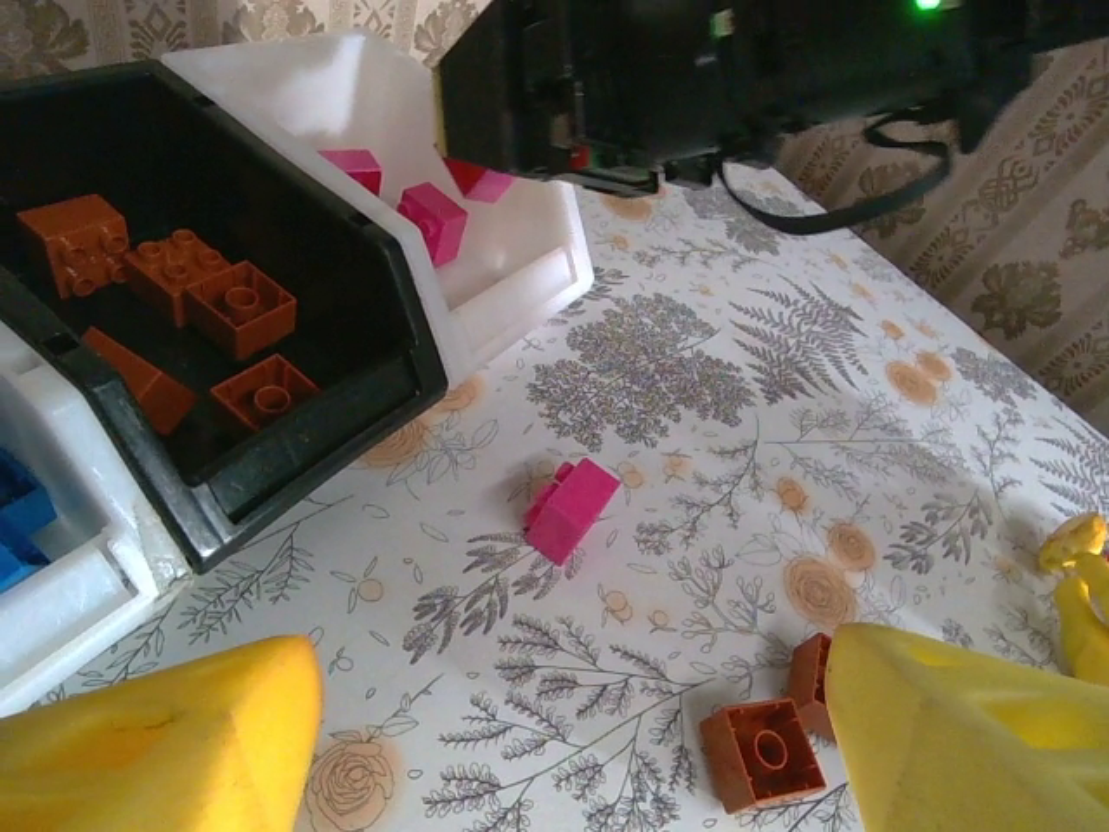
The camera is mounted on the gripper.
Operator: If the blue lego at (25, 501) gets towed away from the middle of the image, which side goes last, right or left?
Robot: Right.
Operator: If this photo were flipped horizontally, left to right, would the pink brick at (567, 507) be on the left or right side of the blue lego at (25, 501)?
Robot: Left.
